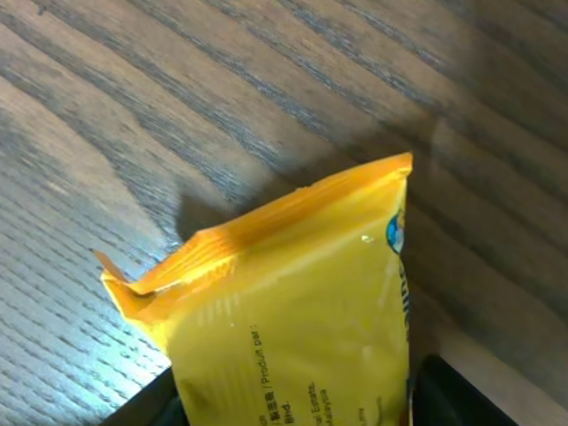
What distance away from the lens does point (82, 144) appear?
0.382ft

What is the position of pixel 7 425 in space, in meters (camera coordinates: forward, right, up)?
(0.124, -0.073, -0.056)

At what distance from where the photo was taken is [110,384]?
0.120 meters

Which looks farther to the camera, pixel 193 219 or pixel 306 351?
pixel 193 219

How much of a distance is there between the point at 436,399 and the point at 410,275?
3.8cm

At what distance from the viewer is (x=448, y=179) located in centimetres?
10.6

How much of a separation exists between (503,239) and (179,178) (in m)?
0.079

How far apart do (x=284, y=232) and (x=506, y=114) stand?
61 mm

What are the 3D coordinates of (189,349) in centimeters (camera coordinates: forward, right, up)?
(7.7, -1.6, -2.3)

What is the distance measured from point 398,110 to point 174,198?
0.191ft

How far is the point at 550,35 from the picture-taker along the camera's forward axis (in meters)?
0.102

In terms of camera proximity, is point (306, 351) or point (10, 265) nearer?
point (306, 351)

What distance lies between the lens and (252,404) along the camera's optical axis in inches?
2.98

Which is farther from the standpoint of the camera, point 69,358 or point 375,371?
point 69,358

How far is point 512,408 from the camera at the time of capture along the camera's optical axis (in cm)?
10.8

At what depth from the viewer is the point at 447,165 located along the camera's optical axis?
10.6cm

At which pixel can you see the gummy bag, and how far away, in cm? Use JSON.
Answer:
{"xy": [292, 313], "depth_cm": 7.6}

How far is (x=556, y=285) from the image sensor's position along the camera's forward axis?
10.5 centimetres
